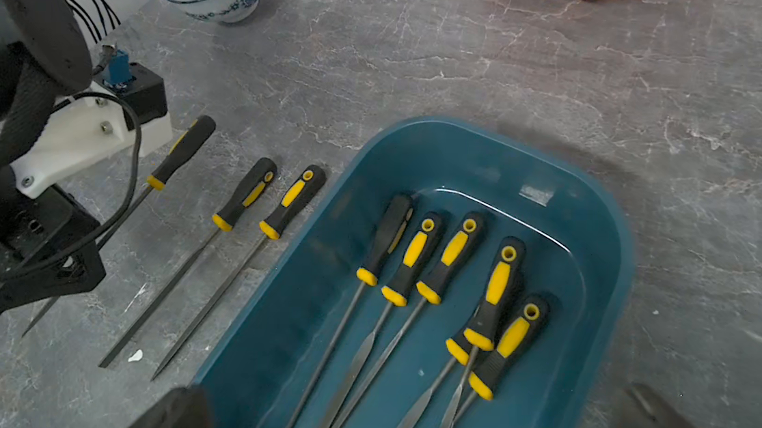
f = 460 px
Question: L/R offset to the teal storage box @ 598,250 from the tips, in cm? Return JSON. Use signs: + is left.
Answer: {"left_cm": -10.4}

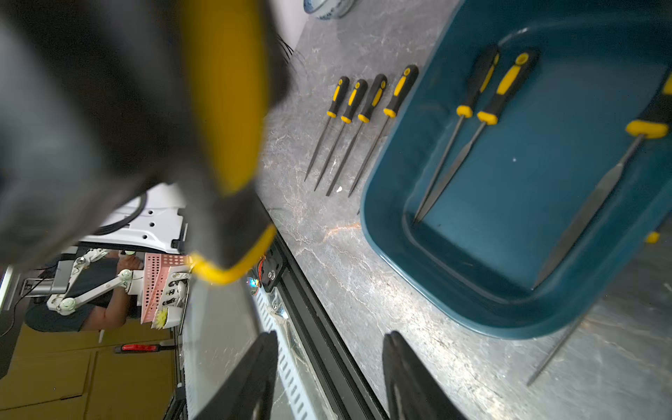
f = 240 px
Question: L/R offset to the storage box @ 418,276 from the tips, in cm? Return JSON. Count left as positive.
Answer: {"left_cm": -7.0}

